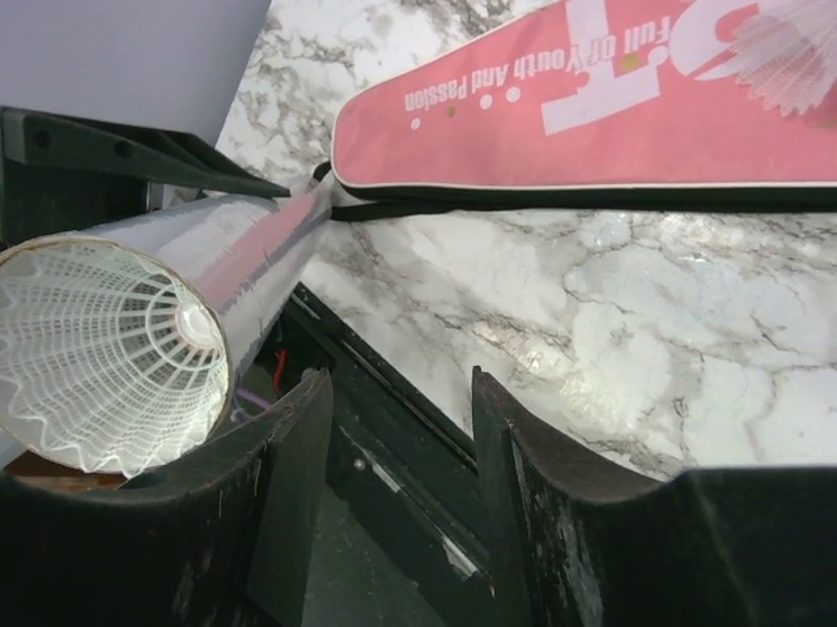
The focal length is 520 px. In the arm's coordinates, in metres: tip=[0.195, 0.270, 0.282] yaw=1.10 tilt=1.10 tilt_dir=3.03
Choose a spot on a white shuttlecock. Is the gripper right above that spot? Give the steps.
White shuttlecock: at (114, 369)
Where the gripper would land: (626, 376)
Error right in the image: about -0.071 m
Error up in the image: about 0.005 m
Image right, in the arm's axes = (cos(yaw), sin(yaw)) = (cos(1.10), sin(1.10)) = (0.454, 0.891)
Image up, in the arm's axes = (-sin(yaw), cos(yaw)) = (-0.891, 0.454)
Move = error right * image right + error up * image up = -0.071 * (0.454, 0.891) + 0.005 * (-0.891, 0.454) = (-0.037, -0.061) m
Target = tip + move = (0.195, 0.270) + (-0.037, -0.061) = (0.158, 0.209) m
Distance to move = sqrt((-0.037)^2 + (-0.061)^2) = 0.071 m
Lined up (within 0.02 m)? 0.071 >= 0.02, so no
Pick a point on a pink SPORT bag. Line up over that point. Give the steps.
Pink SPORT bag: at (591, 103)
Where the gripper would land: (626, 376)
Error right in the image: about -0.007 m
Error up in the image: about 0.197 m
Image right, in the arm's axes = (cos(yaw), sin(yaw)) = (cos(1.10), sin(1.10)) = (0.454, 0.891)
Image up, in the arm's axes = (-sin(yaw), cos(yaw)) = (-0.891, 0.454)
Move = error right * image right + error up * image up = -0.007 * (0.454, 0.891) + 0.197 * (-0.891, 0.454) = (-0.179, 0.083) m
Target = tip + move = (0.195, 0.270) + (-0.179, 0.083) = (0.016, 0.353) m
Distance to move = sqrt((-0.179)^2 + 0.083^2) = 0.197 m
Lined up before moving (within 0.02 m)? 0.197 >= 0.02, so no
